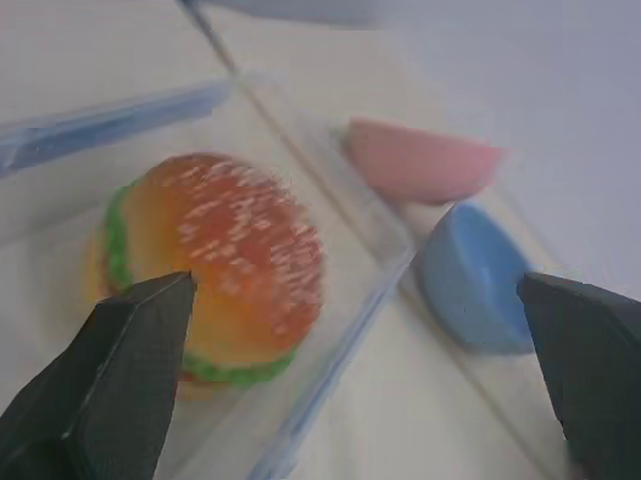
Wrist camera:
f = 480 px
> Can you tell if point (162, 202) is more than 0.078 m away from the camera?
Yes
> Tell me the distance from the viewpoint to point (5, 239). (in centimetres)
15.9 cm
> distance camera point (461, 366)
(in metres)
0.278 m
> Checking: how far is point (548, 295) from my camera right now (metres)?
0.089 m
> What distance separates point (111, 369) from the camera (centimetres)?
6.5 cm
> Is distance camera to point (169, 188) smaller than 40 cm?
Yes
